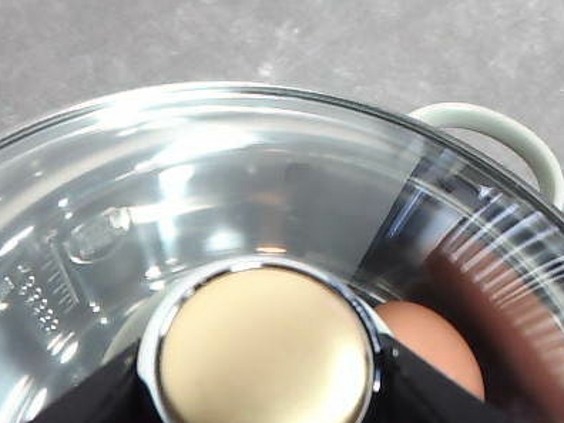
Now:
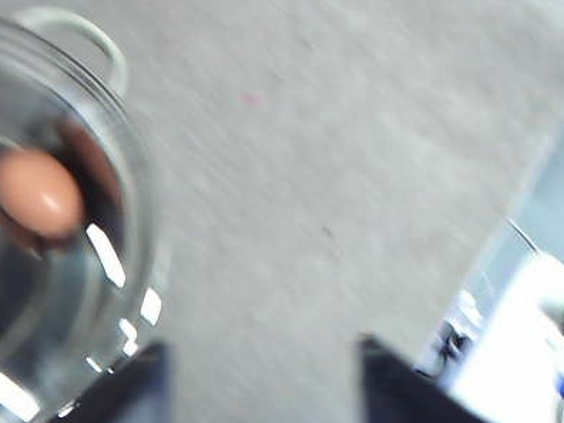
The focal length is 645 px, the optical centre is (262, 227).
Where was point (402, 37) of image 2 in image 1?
out of view
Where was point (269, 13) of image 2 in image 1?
out of view
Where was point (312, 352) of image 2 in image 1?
out of view
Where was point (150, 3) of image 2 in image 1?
[514, 108]
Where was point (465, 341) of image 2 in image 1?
out of view
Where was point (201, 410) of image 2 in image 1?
out of view
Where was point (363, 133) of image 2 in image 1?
out of view
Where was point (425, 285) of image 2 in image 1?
out of view
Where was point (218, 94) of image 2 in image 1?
out of view
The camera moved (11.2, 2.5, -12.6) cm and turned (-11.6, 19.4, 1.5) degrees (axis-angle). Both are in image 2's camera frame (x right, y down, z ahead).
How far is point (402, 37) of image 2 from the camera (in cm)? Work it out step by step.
Same point in image 1: out of view, so can't triangulate
Depth by eye: about 64.7 cm
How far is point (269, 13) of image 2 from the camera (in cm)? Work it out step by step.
Same point in image 1: out of view, so can't triangulate
Depth by eye: about 60.1 cm
